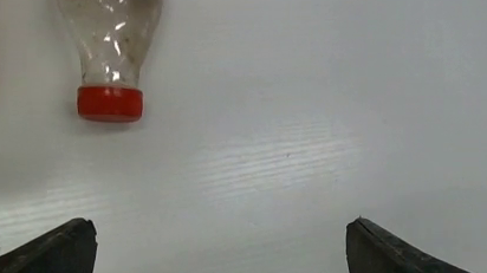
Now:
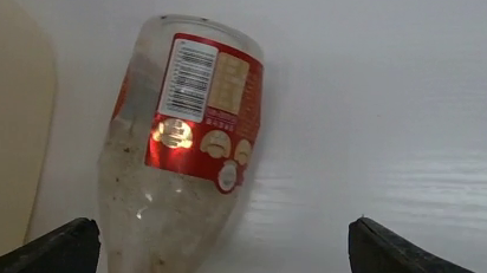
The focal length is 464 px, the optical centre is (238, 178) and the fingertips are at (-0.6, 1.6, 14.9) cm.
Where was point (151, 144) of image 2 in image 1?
out of view
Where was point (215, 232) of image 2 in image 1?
[155, 24]
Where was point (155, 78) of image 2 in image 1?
out of view
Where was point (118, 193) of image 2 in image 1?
out of view
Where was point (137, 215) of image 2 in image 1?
[107, 4]
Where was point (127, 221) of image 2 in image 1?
[99, 10]
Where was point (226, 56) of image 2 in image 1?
out of view
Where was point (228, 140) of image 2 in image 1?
out of view
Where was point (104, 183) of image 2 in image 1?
out of view
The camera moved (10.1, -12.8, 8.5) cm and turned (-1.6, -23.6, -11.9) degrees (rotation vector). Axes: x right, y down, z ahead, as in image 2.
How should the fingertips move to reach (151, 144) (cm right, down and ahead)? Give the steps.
In image 1: out of view, so can't triangulate
Estimated depth ≈ 18.6 cm
Right of the camera = (x - centre x) · depth / focal length = (151 - 238) · 18.6 / 464 = -3.5 cm
Down from the camera = (y - centre y) · depth / focal length = (144 - 178) · 18.6 / 464 = -1.4 cm
From the fingertips = (right, down, depth) - fingertips = (-3.5, -1.4, 18.6) - (-0.6, 1.6, 14.9) = (-2.9, -3.0, 3.7) cm
If I closed now, would that point be between the fingertips? no
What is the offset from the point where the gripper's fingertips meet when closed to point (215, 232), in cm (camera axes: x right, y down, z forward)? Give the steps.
In image 1: (155, 24)
Lens distortion: small
With the camera's turn undone = (155, 24) rotated by (1.6, 23.6, 11.9) degrees = (385, 11)
Disparity in y = 11 - 232 = -221 px
Pixels from centre = 11 - 178 = -167 px
Depth = (focal length · move down - pixels from centre · move ahead) / disparity = (464 · (-12.8) - (-167) · 8.5) / (-221) = (-5939.2 - (-1419.5)) / (-221) = -4519.7 / (-221) = 20.5 cm
Right of the camera = (x - centre x) · depth / focal length = (215 - 238) · 20.5 / 464 = -1.0 cm
Down from the camera = (y - centre y) · depth / focal length = (232 - 178) · 20.5 / 464 = 2.4 cm
From the fingertips = (right, down, depth) - fingertips = (-1.0, 2.4, 20.5) - (-0.6, 1.6, 14.9) = (-0.4, 0.8, 5.6) cm
If I closed now, would that point be between the fingertips? no
